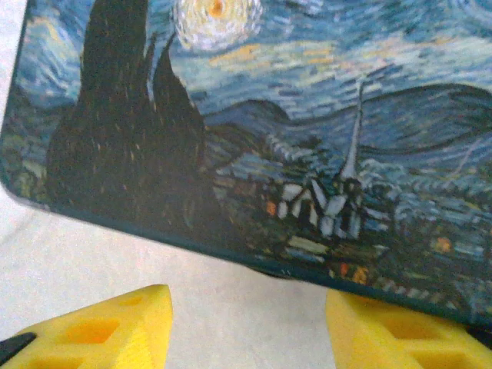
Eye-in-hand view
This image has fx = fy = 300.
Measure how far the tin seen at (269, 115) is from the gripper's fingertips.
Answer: approx 2.3 inches
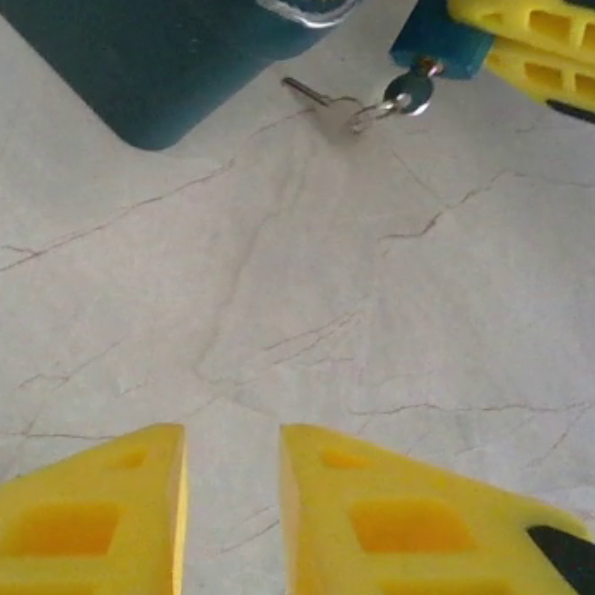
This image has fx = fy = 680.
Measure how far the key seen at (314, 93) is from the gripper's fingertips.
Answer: approx 5.4 inches
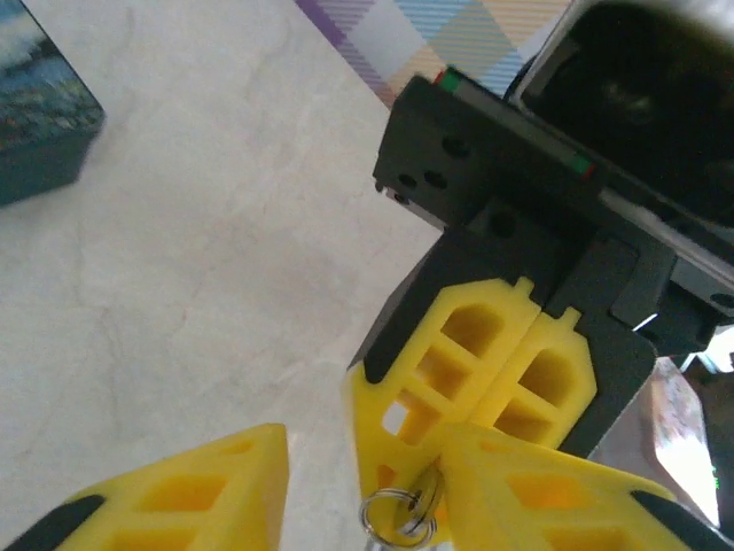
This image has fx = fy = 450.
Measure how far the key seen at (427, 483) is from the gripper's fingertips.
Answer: approx 0.6 inches
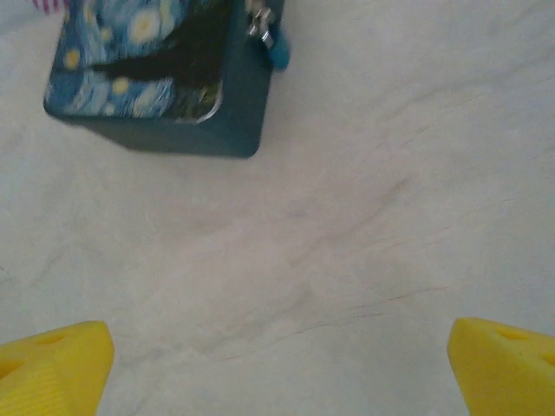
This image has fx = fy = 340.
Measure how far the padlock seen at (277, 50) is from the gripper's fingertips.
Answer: approx 8.3 inches
